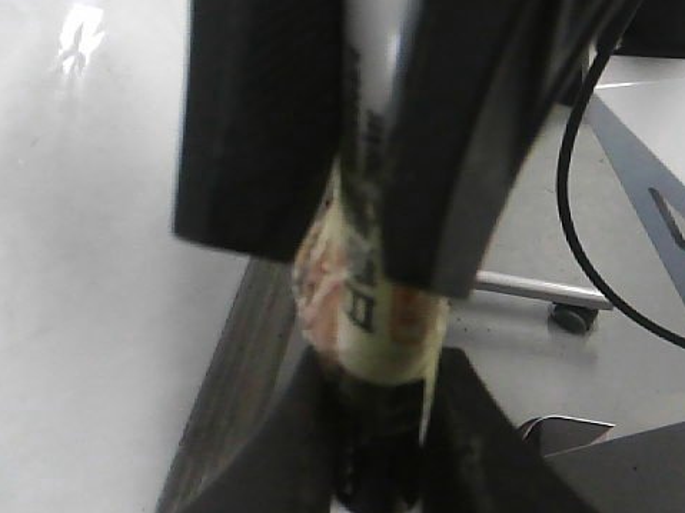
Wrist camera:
Input: How far is the spot at pixel [414, 465] from where the picture was taken? (in mm)
Output: 98 mm
Input: The spot at pixel [6, 132] or the spot at pixel [488, 159]: which one is farther away from the camera?
Output: The spot at pixel [6, 132]
Input: Is it the case that the spot at pixel [220, 30] is closer to the camera than the spot at pixel [502, 392]?
Output: Yes
Input: Need depth of the spot at pixel [639, 372] from the camera. (in mm)
Output: 1068 mm
Input: So how far away from us is the spot at pixel [199, 332] in this picture? (in mm)
Output: 203 mm
Input: If I drew a straight line from the spot at pixel [199, 332] to the spot at pixel [220, 30], how long would it be? (in mm)
Output: 143 mm
